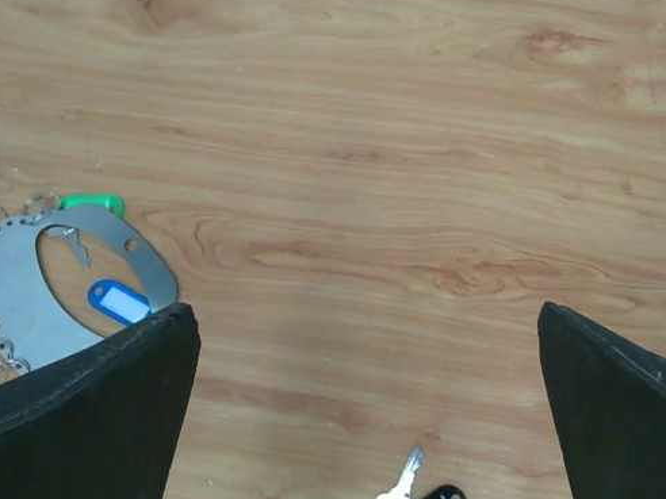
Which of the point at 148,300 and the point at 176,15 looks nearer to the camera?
the point at 148,300

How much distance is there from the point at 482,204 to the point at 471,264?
4.3 centimetres

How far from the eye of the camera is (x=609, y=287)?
14.44 inches

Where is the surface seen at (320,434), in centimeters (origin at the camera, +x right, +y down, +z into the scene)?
(-0.7, 11.6, 36.4)

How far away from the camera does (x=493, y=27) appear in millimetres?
430

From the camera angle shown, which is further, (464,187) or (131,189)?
(131,189)

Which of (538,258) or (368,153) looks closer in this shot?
(538,258)

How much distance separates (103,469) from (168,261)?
31.7cm

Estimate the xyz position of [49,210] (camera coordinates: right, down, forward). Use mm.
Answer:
(-201, -28, 425)

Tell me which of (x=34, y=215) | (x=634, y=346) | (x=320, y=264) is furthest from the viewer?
(x=34, y=215)

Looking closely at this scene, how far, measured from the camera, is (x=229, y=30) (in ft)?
1.495

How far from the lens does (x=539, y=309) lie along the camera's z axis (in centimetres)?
36.9

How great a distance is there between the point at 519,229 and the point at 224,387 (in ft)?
0.724

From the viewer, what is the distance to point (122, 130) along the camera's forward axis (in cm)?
44.2

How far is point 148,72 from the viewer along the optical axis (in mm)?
453

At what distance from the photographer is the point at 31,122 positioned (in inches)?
17.82

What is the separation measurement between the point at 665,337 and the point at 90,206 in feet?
1.306

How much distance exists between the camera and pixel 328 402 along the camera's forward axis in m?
0.369

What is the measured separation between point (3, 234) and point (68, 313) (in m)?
0.079

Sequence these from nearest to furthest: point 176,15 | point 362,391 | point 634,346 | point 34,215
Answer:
1. point 634,346
2. point 362,391
3. point 34,215
4. point 176,15

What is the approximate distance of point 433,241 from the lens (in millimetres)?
389

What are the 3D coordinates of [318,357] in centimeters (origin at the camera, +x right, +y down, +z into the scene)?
(-0.9, 7.0, 37.8)

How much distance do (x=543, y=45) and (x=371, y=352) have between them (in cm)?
25.9
